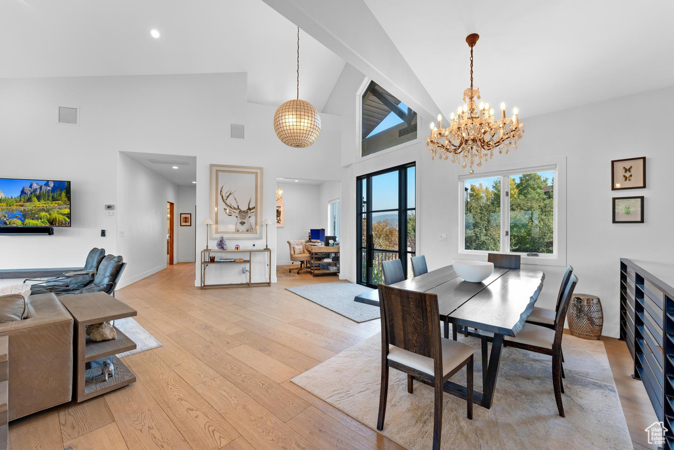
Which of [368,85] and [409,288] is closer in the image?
[409,288]

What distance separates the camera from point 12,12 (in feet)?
12.1

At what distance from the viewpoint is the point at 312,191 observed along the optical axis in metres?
9.30

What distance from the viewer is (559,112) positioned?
3307 millimetres

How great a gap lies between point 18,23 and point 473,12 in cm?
575

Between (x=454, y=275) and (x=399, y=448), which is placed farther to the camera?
(x=454, y=275)

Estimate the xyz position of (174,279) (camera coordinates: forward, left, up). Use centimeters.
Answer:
(631, 365, -123)

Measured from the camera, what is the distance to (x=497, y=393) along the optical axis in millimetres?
2035

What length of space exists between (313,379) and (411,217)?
10.6 feet

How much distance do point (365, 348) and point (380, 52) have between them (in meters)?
2.78

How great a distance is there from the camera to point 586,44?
2.27 metres

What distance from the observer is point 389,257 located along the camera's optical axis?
16.9 ft

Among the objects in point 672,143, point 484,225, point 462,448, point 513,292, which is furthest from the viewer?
point 484,225

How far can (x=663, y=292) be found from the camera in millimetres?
1586

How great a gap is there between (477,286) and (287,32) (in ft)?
18.1

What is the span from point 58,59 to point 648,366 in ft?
26.3

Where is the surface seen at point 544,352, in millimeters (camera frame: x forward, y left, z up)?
(1865, -1381, -845)

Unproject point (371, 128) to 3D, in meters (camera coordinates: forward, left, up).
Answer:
(5.71, -0.70, 1.97)

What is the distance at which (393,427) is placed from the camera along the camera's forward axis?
1.68m

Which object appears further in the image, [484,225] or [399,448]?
[484,225]

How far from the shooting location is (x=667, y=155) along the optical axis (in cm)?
276

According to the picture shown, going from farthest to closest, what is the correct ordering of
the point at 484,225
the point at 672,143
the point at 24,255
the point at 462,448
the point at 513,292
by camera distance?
the point at 24,255
the point at 484,225
the point at 672,143
the point at 513,292
the point at 462,448

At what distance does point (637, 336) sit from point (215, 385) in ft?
11.4
